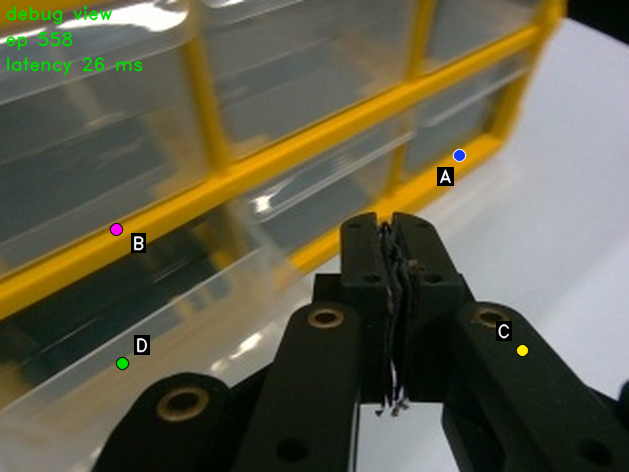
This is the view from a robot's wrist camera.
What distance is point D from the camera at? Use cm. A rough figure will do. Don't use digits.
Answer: Nineteen centimetres.
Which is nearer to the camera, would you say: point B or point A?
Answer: Point B.
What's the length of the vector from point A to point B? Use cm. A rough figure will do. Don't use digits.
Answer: Twenty-six centimetres.
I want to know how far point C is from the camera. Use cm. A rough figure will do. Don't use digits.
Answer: Seven centimetres.
